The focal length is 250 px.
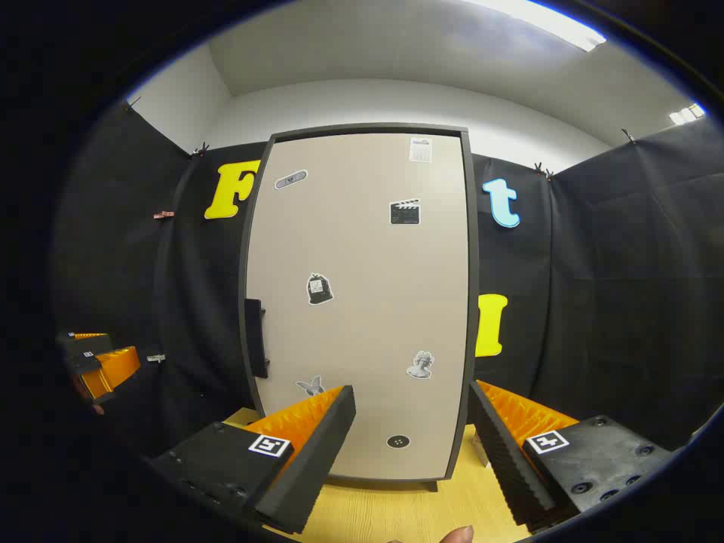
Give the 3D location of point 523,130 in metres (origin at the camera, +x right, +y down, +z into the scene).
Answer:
(0.976, -1.070, 1.044)

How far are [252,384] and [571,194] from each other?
141.1 centimetres

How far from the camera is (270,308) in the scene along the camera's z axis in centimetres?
37.0

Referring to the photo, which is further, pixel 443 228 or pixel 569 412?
pixel 569 412

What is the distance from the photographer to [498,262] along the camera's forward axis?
895 mm

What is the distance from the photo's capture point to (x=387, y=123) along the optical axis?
37.1 centimetres

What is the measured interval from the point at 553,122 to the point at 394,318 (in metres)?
2.115

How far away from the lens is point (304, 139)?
39.4cm

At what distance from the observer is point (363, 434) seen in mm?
330

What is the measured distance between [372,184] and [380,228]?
8.6 cm

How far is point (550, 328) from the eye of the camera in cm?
81.8

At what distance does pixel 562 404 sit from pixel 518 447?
1.115m

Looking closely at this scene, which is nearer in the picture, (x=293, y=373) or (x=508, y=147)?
(x=293, y=373)

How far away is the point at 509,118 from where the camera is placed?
105.9cm

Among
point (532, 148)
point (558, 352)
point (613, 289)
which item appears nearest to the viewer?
point (613, 289)

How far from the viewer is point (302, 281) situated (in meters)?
0.366

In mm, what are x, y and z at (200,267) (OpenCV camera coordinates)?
(-712, -25, 882)

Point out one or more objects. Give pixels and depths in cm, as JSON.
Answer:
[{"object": "tall beige cabinet", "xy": [367, 302], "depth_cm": 34.7}]
